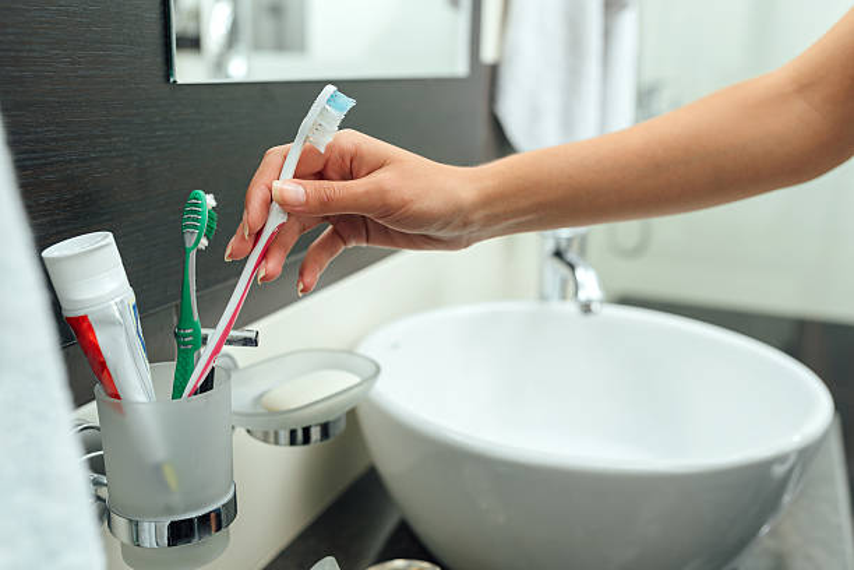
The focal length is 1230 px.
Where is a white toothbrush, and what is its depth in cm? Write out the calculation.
Position in the image: (275, 220)
Edge pixels: (189, 396), (336, 88)
Size in pixels = √((336 − 189)² + (396 − 88)²) = 341 px
Physical size ≈ 18.0 cm
Distance = focal length × physical size ÷ size in pixels = 1230 × 18.0 ÷ 341 = 64.9 cm
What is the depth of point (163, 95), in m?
0.721
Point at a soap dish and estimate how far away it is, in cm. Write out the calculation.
Position in the image: (299, 394)
Edge pixels: (232, 407), (376, 380)
Size in pixels = √((376 − 232)² + (407 − 380)²) = 147 px
Physical size ≈ 9.2 cm
Distance = focal length × physical size ÷ size in pixels = 1230 × 9.2 ÷ 147 = 77.0 cm
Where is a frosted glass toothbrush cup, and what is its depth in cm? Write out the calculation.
Position in the image: (169, 464)
Edge pixels: (163, 546), (173, 363)
Size in pixels = √((173 − 163)² + (546 − 363)²) = 183 px
Physical size ≈ 9.5 cm
Distance = focal length × physical size ÷ size in pixels = 1230 × 9.5 ÷ 183 = 63.9 cm
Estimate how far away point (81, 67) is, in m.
0.658
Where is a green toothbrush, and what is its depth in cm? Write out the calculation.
Position in the image: (189, 310)
Edge pixels: (180, 397), (200, 190)
Size in pixels = √((200 − 180)² + (397 − 190)²) = 208 px
Physical size ≈ 11.1 cm
Distance = focal length × physical size ÷ size in pixels = 1230 × 11.1 ÷ 208 = 65.6 cm
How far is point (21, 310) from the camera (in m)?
0.413
